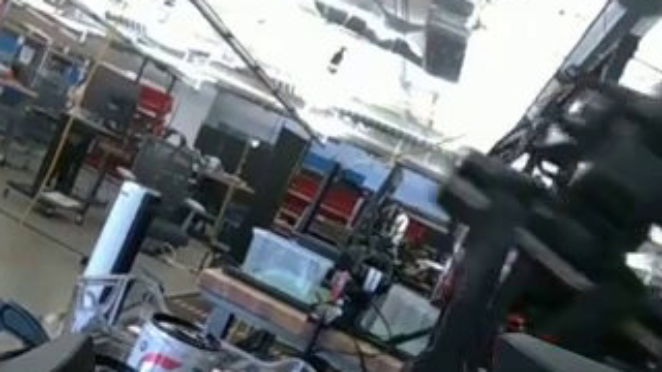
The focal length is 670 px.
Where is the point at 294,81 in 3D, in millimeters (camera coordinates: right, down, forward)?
(-281, -749, 4972)

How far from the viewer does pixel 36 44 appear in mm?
4782

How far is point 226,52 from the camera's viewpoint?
195.15 inches

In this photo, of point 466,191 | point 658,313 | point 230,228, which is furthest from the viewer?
point 230,228

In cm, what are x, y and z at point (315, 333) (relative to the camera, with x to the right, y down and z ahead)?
(-4.5, 39.9, 179.0)

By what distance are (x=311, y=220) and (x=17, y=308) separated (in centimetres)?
390.0

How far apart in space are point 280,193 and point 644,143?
4168 millimetres

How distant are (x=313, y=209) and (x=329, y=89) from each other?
3.125 ft

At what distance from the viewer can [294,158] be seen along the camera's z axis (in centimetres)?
460.7

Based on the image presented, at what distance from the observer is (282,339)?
1.824m

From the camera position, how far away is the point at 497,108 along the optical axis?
4.834 m

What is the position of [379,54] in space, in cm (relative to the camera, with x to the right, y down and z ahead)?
(32.2, -92.0, 494.9)

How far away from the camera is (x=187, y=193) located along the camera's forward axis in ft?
14.970

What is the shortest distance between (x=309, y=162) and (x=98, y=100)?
5.370ft

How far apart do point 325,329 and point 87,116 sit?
3651 mm

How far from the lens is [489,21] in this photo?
455.6cm

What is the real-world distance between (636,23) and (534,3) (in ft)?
6.392

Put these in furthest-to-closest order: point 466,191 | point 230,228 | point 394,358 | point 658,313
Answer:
point 230,228 → point 394,358 → point 466,191 → point 658,313

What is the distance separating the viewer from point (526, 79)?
477.9cm

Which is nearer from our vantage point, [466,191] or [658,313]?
[658,313]

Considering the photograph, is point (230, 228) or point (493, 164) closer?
point (493, 164)

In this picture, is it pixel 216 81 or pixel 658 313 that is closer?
pixel 658 313

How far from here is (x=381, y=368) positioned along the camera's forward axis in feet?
5.525
